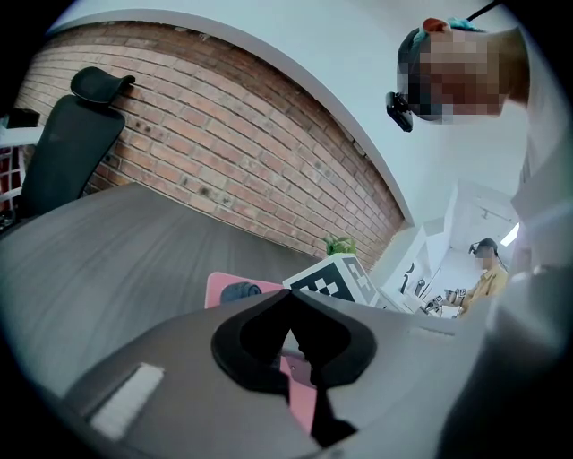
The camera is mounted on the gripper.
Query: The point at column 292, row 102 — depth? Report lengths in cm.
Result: ~46.0 centimeters.
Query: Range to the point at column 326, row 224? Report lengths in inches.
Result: ~30.4 inches.
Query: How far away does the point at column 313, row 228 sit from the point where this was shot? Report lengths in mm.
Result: ~750 millimeters.
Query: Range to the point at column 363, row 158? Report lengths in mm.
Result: ~688 millimeters.
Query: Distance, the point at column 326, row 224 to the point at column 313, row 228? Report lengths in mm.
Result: ~85 millimeters.
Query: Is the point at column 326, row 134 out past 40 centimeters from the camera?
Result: Yes.
